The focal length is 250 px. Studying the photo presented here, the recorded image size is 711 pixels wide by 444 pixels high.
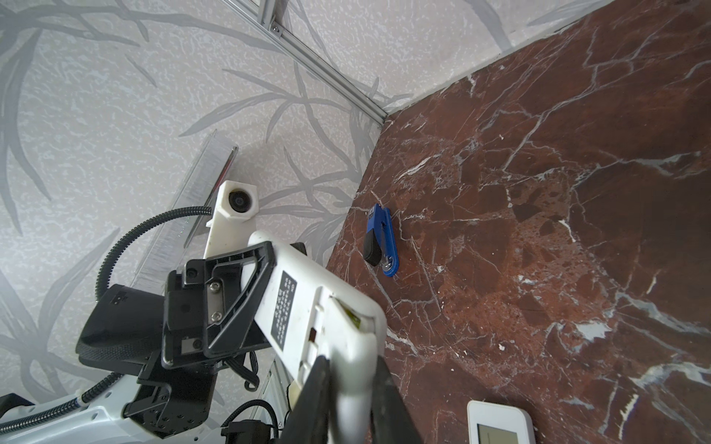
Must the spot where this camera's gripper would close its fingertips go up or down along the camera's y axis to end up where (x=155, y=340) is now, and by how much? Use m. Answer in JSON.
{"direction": "down", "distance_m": 0.044}

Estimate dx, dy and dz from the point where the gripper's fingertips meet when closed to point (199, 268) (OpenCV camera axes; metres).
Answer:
(-0.111, -0.019, 0.098)

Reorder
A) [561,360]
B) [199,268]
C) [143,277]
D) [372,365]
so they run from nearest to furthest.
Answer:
[372,365]
[199,268]
[561,360]
[143,277]

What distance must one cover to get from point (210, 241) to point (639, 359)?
35.0 cm

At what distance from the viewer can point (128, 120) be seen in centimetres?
55.3

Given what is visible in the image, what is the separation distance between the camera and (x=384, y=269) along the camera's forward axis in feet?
1.52

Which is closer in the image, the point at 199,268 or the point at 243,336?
the point at 243,336

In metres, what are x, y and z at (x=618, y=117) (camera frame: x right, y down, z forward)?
(0.279, -0.102, 0.257)

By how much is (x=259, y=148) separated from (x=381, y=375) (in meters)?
0.68

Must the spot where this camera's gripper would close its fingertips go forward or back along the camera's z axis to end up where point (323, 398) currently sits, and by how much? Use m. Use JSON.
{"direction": "back", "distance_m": 0.019}

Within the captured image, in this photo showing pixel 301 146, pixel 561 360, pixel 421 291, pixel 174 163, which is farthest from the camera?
pixel 301 146

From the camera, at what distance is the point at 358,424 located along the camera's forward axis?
0.08 meters

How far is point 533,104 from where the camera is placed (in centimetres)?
34.5

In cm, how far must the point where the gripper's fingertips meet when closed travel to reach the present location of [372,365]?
1.7

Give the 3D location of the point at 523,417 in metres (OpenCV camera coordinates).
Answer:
(0.153, 0.156, 0.215)

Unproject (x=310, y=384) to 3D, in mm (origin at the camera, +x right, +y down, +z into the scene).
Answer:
(-11, 47, 78)

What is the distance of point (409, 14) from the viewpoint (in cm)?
48.2

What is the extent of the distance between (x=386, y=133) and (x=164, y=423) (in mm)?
686

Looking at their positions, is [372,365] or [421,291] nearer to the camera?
[372,365]

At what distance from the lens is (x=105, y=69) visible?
0.53 metres

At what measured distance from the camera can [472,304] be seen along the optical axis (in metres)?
0.31

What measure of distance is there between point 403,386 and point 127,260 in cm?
61.9

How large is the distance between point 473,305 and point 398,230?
0.21m

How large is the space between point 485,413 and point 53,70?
88.8 centimetres

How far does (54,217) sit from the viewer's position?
51.4 centimetres

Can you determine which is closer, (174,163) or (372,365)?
(372,365)

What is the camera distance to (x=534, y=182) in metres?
0.30
